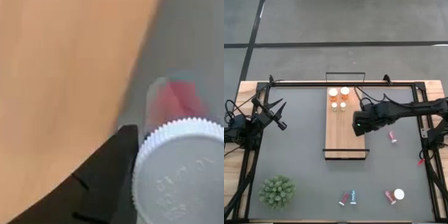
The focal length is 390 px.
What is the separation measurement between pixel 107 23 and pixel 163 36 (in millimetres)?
52

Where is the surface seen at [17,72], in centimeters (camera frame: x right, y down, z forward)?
(-4.3, -1.8, 18.6)

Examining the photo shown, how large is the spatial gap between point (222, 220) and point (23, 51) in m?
0.129

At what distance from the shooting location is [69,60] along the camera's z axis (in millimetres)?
183

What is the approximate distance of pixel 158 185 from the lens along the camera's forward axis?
8.3cm

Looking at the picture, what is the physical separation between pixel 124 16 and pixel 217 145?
4.41 inches

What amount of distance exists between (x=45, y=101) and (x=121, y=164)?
112 mm

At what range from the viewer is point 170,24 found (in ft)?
0.721

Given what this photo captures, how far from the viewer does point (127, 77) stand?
0.601ft

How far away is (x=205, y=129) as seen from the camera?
80 mm

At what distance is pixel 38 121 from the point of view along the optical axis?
189 mm

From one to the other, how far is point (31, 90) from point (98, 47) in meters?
0.037

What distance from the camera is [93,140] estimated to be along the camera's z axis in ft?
0.619

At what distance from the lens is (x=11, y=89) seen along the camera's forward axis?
187 millimetres

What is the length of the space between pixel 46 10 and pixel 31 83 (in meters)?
0.034

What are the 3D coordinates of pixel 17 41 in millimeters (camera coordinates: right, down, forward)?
(-43, -33, 183)

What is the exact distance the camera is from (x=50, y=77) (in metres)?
0.185

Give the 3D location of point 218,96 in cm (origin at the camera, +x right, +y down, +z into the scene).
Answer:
(6.3, -0.9, 22.6)
